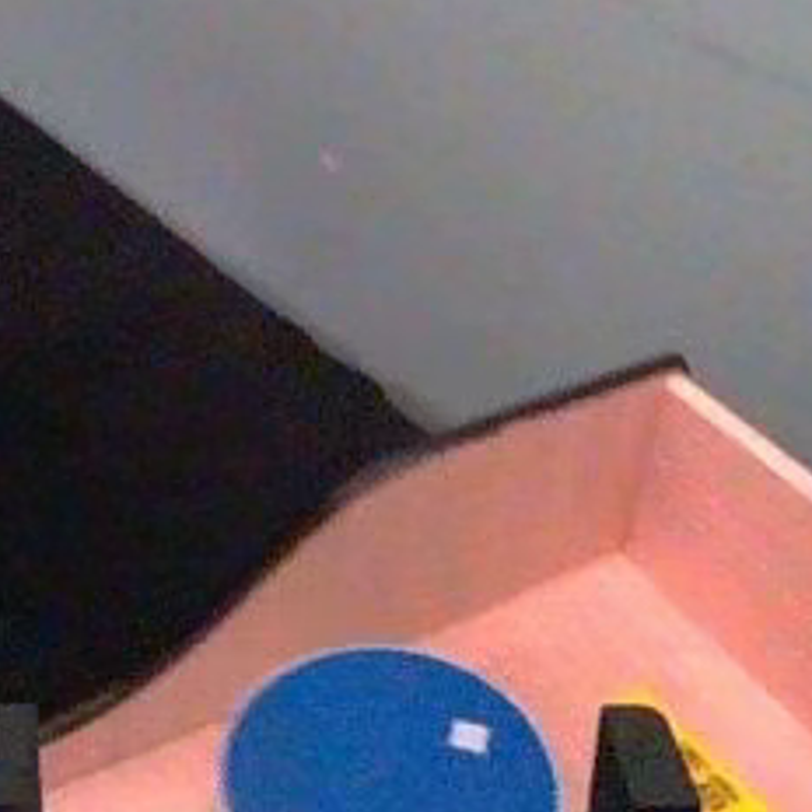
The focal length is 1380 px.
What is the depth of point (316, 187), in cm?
52.3
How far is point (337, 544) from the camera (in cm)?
28.0
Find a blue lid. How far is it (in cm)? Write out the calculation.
Pixel: (390, 785)
Endpoints: (225, 787), (554, 787)
Apparent size = 554 − 225 = 329 px
Real size ≈ 4.9 cm
Distance from the camera = focal length × real size ÷ apparent size = 1380 × 4.9 ÷ 329 = 20.6 cm
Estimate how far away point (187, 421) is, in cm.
50.8
